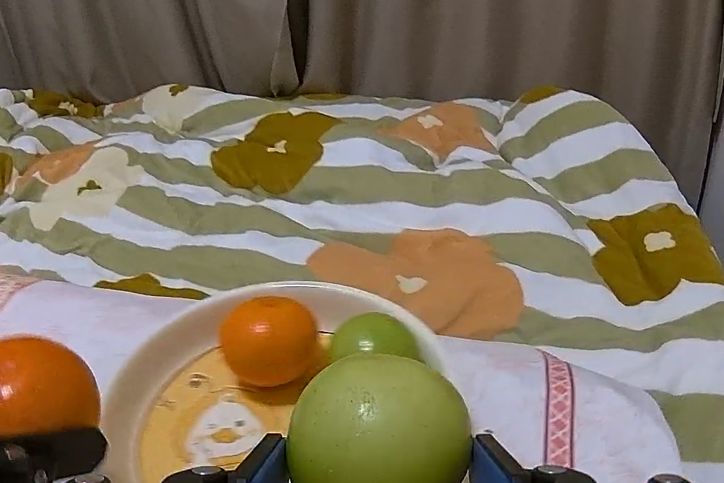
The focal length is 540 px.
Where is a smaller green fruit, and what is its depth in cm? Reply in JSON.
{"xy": [374, 336], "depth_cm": 26.9}
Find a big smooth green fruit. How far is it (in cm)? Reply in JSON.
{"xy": [378, 443], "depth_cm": 11.9}
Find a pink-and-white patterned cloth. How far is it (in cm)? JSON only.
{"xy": [511, 394], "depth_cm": 30.0}
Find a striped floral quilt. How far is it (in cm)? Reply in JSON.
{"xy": [332, 199], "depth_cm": 81.5}
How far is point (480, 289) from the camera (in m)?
0.634
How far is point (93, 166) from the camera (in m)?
0.974
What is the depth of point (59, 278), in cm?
72.1
